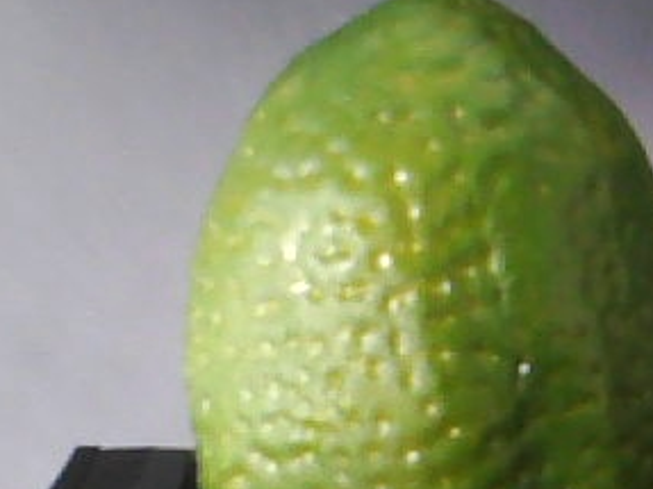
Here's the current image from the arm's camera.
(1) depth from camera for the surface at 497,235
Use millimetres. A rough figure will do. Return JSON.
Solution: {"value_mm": 100}
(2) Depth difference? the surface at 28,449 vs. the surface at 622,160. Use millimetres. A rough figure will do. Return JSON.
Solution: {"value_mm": 325}
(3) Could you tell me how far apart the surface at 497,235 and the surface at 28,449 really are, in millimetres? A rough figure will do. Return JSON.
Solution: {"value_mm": 365}
